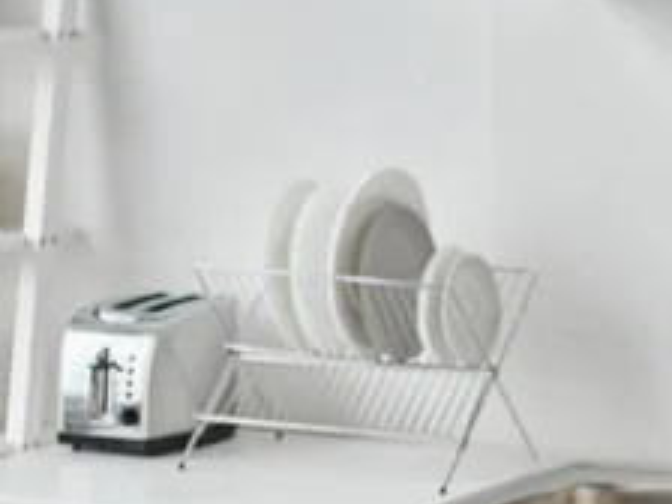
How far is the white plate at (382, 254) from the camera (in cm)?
358.0
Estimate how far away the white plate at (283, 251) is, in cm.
364.8
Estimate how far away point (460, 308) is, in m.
3.51
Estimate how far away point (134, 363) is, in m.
3.67
